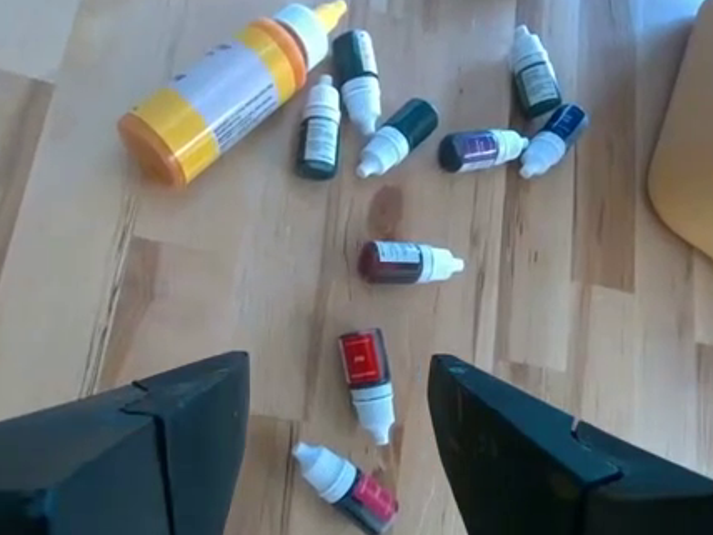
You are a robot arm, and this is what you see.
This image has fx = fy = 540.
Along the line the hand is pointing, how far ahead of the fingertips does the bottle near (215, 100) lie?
0.124 metres
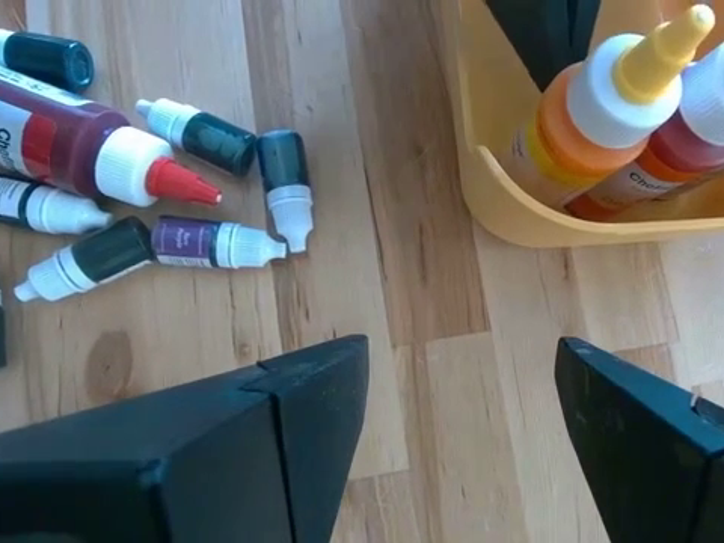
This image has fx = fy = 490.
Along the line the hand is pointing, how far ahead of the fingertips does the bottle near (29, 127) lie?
0.077 metres
